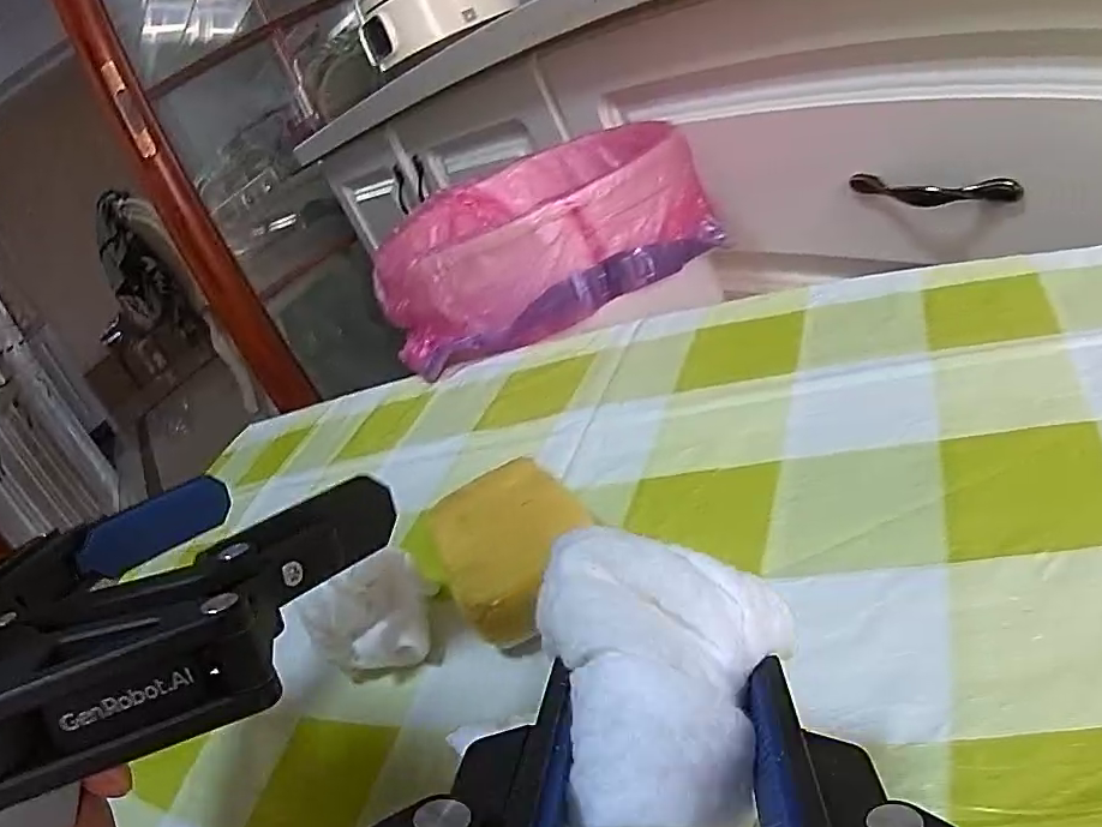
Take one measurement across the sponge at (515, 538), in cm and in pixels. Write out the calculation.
Physical size ≈ 5.2 cm
Edges: (450, 599), (568, 490)
Size in the image = √((568 − 450)² + (599 − 490)²) = 161 px
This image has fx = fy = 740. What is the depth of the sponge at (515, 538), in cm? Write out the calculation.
Depth = focal length × physical size / size in the image = 740 × 5.2 / 161 = 23.9 cm
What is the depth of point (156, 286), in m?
2.128
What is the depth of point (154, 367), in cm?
449.1
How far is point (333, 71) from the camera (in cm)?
125.5
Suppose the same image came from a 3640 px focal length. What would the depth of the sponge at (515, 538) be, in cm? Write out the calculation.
Depth = focal length × physical size / size in the image = 3640 × 5.2 / 161 = 117.6 cm
